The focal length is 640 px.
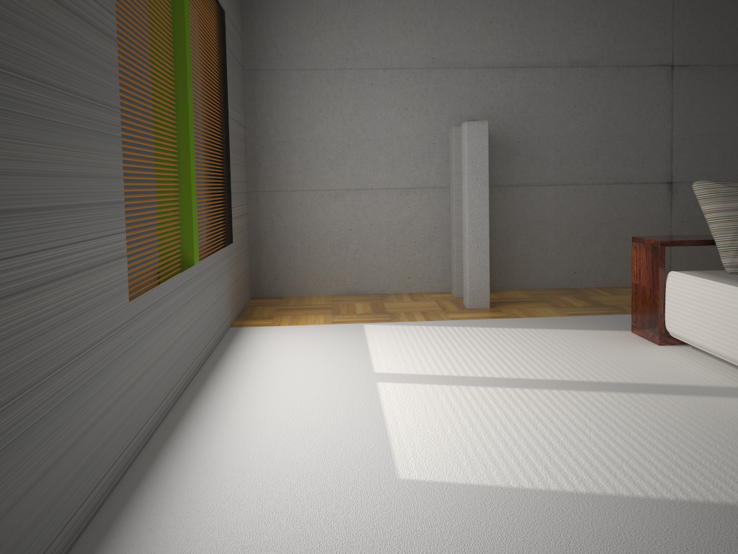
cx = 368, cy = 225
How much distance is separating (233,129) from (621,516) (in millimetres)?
4439

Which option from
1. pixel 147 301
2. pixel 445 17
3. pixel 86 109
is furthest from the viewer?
pixel 445 17

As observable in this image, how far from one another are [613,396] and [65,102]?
2911 mm

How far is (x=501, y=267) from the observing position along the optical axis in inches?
263

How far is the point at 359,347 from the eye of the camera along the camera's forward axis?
4466 millimetres

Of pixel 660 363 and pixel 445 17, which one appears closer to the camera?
pixel 660 363

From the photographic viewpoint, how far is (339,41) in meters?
6.44

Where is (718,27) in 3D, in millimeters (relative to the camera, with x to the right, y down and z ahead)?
(3659, -2071, 6663)

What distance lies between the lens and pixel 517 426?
117 inches

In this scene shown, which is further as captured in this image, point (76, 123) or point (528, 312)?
point (528, 312)

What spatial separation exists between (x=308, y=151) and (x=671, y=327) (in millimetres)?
3754

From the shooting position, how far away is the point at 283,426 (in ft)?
9.91

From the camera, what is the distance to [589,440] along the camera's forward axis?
2.79 metres

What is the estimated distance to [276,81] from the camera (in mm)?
6434

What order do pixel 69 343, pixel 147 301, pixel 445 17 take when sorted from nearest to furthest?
1. pixel 69 343
2. pixel 147 301
3. pixel 445 17

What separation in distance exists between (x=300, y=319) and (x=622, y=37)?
440cm

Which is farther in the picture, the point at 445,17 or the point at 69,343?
the point at 445,17

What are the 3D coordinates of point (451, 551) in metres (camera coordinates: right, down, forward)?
(0.25, 1.00, 1.97)

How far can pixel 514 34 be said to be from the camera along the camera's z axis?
21.5ft

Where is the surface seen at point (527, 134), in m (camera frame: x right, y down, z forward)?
(1.65, -0.95, 6.62)

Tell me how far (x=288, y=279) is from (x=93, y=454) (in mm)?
4355

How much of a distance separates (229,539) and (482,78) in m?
5.40

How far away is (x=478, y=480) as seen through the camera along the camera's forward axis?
2432 millimetres
